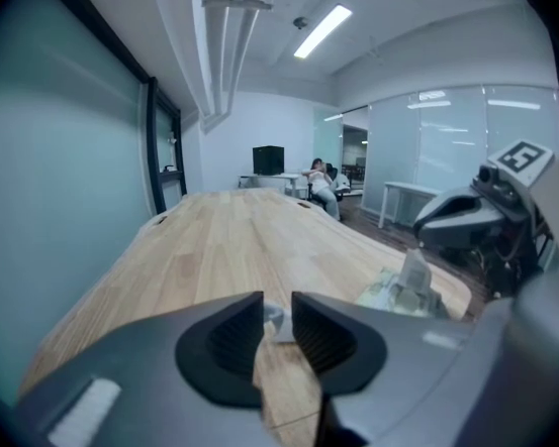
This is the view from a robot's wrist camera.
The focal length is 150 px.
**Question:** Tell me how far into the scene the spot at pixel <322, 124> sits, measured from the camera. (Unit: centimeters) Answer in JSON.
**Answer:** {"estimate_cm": 342.2}

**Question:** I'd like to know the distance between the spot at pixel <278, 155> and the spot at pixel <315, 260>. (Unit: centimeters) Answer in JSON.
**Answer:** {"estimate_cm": 256.2}

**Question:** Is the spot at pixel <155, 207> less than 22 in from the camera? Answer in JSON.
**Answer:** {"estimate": false}

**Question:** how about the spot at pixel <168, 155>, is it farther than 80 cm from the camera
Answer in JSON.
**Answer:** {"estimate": true}

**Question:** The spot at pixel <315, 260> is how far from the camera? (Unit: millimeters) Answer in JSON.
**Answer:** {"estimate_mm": 331}

